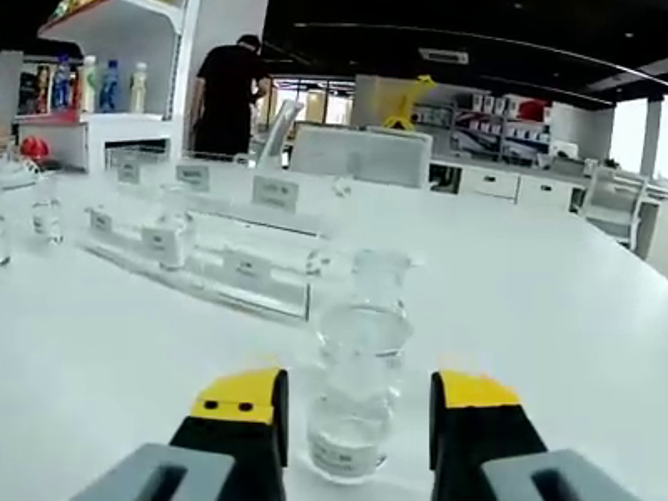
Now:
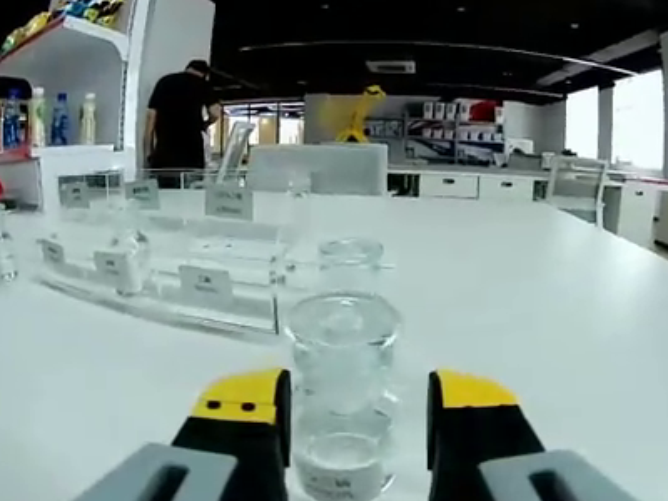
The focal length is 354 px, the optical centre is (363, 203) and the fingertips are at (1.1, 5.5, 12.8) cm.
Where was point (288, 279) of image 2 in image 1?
[322, 271]
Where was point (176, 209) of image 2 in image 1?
[224, 192]
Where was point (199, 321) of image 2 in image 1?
[236, 301]
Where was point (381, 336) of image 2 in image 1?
[392, 347]
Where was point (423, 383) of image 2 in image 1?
[425, 381]
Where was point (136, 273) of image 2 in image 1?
[180, 249]
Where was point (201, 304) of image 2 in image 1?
[240, 285]
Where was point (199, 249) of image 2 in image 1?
[242, 230]
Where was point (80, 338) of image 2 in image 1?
[123, 306]
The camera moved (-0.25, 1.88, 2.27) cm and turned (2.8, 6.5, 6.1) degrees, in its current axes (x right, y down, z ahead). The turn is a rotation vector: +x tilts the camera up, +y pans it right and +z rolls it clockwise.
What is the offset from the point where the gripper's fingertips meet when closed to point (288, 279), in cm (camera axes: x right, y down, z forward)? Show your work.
Same point in image 1: (322, 271)
Lens distortion: too large to triangulate
Estimated depth ≈ 28.0 cm
Right of the camera ≈ -6.2 cm
Down from the camera ≈ 6.3 cm
From the fingertips = (right, down, depth) − fingertips = (-6.2, 6.3, 28.0) − (1.1, 5.5, 12.8) = (-7.3, 0.8, 15.2) cm
Would closing now pinch that exact spot? no
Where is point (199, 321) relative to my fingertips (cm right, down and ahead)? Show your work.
Same point in image 1: (236, 301)
Lens distortion: too large to triangulate
Estimated depth ≈ 25.6 cm
Right of the camera ≈ -13.4 cm
Down from the camera ≈ 9.7 cm
From the fingertips = (right, down, depth) − fingertips = (-13.4, 9.7, 25.6) − (1.1, 5.5, 12.8) = (-14.5, 4.2, 12.8) cm
Would closing now pinch that exact spot? no
